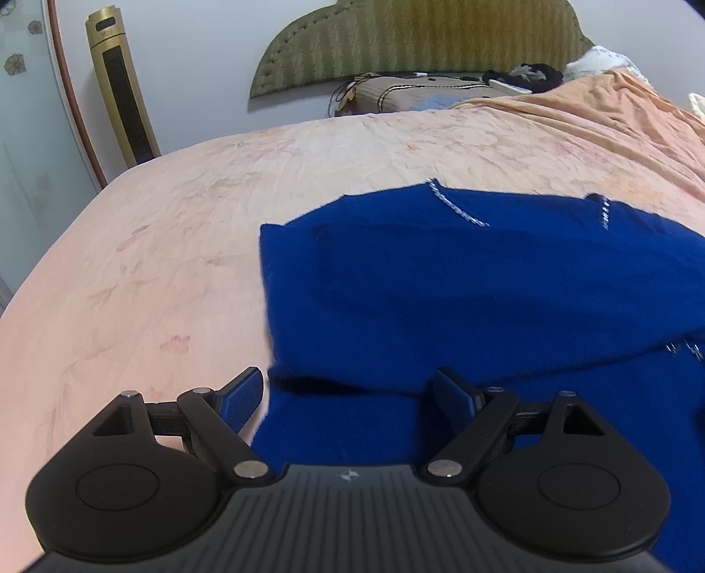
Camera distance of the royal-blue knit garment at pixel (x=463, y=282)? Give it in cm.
20.0 cm
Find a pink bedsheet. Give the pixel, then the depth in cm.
(x=154, y=246), 29.2 cm
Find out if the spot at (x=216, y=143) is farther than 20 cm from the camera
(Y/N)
Y
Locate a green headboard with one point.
(x=419, y=39)
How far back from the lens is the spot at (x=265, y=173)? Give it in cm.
38.4 cm
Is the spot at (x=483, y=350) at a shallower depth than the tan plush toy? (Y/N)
Can't see any tan plush toy
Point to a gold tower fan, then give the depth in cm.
(x=120, y=88), 72.1 cm
